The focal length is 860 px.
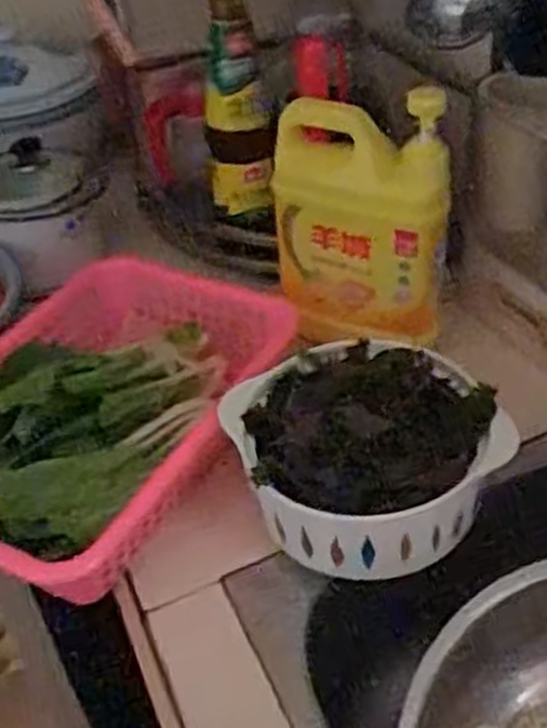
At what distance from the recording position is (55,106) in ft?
3.257

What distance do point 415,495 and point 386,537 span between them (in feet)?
0.114

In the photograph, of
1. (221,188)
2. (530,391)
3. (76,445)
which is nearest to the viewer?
(76,445)

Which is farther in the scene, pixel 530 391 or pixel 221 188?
pixel 221 188

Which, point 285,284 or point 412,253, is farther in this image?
point 285,284

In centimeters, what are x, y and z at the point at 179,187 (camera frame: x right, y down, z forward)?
(-10.0, -19.1, 92.8)

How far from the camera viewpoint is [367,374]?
0.623 metres

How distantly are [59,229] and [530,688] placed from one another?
599 mm

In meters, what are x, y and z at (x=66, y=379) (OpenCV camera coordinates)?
(-0.159, 0.011, 0.685)

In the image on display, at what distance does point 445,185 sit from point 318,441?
222 mm

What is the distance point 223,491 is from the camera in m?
0.699

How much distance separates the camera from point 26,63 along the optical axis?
3.211ft

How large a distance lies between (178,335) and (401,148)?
24.5 centimetres

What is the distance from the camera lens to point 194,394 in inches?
28.75

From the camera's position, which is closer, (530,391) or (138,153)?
(530,391)

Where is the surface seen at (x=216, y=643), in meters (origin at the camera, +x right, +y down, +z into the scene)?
(-0.048, 0.241, 0.777)

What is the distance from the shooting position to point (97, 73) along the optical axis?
1007 millimetres

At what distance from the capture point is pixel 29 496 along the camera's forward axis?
626mm

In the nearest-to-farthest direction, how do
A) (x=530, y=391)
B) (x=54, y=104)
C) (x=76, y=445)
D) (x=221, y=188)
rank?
(x=76, y=445) → (x=530, y=391) → (x=221, y=188) → (x=54, y=104)

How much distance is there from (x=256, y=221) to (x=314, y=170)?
0.674 feet

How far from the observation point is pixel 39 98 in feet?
3.232

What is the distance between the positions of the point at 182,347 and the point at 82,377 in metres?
0.090

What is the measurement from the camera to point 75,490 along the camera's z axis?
0.638 metres
